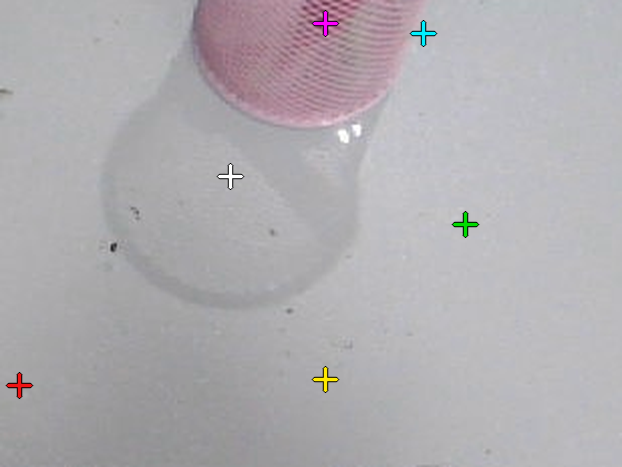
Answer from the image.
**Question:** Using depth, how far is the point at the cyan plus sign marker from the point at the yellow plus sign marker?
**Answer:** 14.9 cm

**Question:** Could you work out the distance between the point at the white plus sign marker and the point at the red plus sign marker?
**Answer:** 10.7 cm

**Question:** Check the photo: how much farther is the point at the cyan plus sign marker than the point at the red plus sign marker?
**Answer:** 8.7 cm

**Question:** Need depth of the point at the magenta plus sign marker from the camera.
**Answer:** 32.1 cm

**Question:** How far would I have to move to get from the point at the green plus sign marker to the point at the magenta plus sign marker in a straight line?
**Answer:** 9.5 cm

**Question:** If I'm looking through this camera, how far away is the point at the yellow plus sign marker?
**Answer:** 33.5 cm

